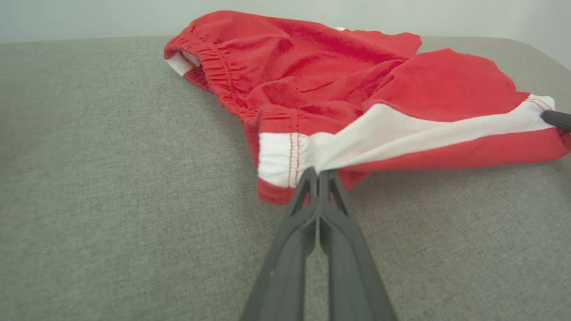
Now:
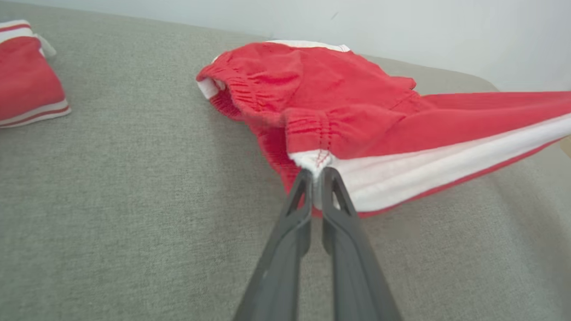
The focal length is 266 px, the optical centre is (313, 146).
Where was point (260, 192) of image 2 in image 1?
[245, 261]
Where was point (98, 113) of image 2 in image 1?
[23, 177]
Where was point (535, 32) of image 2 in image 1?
out of view
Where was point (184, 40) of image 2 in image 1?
[146, 55]
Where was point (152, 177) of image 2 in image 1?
[87, 264]
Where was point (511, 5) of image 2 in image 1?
out of view
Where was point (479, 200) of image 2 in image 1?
[557, 207]
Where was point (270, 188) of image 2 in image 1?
[259, 251]
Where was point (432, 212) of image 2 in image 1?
[499, 241]
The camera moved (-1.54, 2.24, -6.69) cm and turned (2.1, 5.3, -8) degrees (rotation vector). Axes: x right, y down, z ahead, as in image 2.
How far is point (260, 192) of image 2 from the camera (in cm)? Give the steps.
Same point in image 1: (245, 261)
Lens distortion: small
Without the rotation = (245, 261) rotated by (-2.1, -5.3, 8) degrees = (200, 264)
Shift in y = 264 − 192 = 72 px
Pixels from centre = 264 − 146 = 118 px
Depth = (focal length × move down − pixels from centre × move ahead) / shift = (266 × 2.24 − 118 × (-6.69)) / 72 = (595.84 − (-789.42)) / 72 = 1385.26 / 72 = 19.2 cm
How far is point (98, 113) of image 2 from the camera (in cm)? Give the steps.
Same point in image 1: (23, 177)
Lens distortion: too large to triangulate
Depth by eye ≈ 18.8 cm
